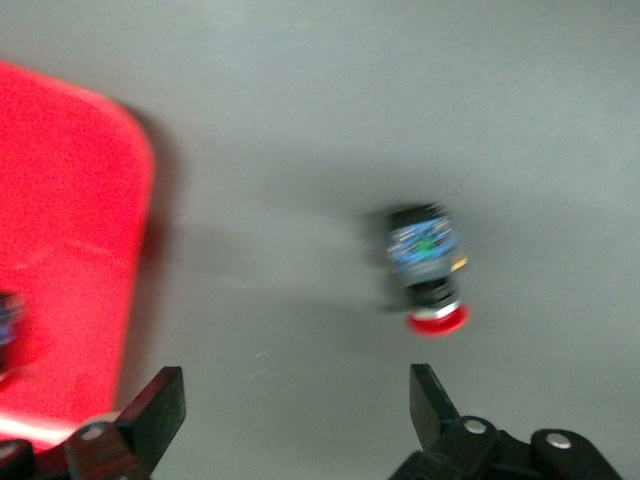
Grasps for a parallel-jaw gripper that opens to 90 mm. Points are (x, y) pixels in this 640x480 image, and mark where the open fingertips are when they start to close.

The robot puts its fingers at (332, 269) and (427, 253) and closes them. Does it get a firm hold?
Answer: No

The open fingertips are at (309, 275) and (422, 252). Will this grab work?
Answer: No

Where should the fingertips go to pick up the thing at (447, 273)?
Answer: [[358, 265], [480, 233]]

